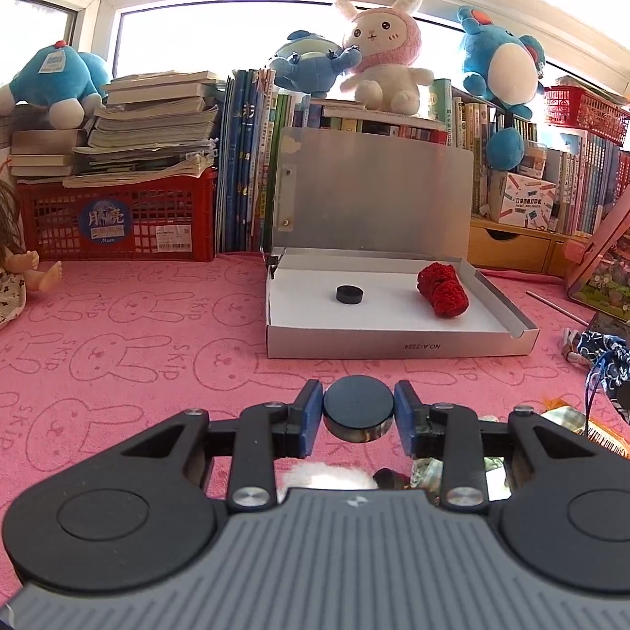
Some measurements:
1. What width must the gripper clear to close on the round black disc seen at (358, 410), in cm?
2.6cm
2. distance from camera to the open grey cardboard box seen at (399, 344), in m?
0.346m
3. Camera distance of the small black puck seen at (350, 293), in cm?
45.0cm
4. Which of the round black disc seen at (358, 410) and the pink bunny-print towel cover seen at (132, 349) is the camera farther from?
the pink bunny-print towel cover
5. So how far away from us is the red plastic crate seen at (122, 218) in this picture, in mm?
470mm
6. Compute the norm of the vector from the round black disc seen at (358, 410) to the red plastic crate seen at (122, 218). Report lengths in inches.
20.9in
